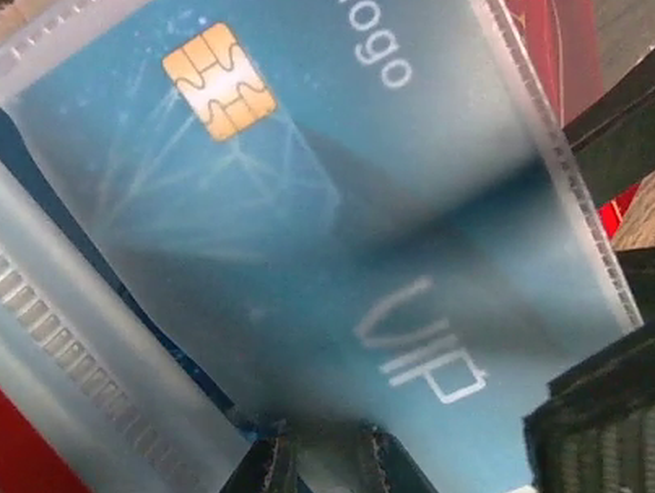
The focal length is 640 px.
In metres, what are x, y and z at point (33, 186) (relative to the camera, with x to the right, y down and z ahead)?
(-0.035, -0.007, 0.076)

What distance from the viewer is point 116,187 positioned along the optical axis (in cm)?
7.6

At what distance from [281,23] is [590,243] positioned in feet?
0.152

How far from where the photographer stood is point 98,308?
81 mm

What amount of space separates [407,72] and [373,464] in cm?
4.7

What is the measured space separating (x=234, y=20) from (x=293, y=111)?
1.1cm

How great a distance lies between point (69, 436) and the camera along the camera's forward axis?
0.259 feet

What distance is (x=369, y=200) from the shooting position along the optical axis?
0.250 ft

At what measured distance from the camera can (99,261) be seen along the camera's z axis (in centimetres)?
8.1

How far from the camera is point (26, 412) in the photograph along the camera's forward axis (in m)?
0.077

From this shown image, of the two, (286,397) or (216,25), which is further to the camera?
(286,397)

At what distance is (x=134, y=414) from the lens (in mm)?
84

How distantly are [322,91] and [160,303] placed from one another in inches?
1.38

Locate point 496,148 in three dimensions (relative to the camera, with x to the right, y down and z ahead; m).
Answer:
(0.019, -0.011, 0.073)

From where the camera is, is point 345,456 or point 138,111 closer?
point 138,111

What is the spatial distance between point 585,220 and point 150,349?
0.192 feet

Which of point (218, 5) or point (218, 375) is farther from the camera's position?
point (218, 375)

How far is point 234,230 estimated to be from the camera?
78 millimetres

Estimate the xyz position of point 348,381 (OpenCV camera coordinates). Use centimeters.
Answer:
(0.3, 1.9, 8.9)

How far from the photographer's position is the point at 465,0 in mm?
67

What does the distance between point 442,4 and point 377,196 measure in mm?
22
